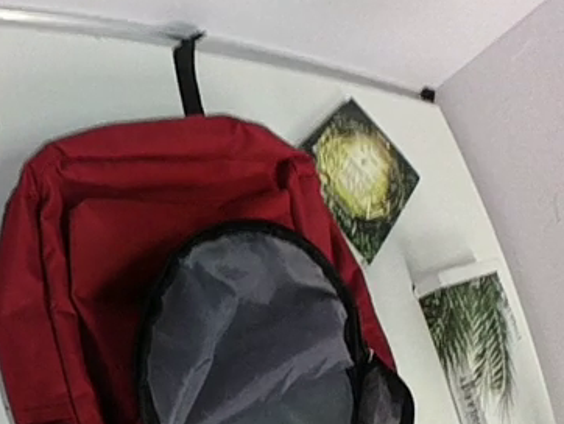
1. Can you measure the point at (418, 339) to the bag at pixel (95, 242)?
41.4 cm
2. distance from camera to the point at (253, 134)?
49.6 cm
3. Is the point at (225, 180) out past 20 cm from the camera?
yes
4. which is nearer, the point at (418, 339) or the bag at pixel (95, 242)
the bag at pixel (95, 242)
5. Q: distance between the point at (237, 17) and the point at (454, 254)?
43.9 cm
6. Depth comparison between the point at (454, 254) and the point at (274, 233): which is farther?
the point at (454, 254)
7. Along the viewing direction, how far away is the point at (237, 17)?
65.0 cm
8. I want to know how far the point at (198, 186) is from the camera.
46.2 cm
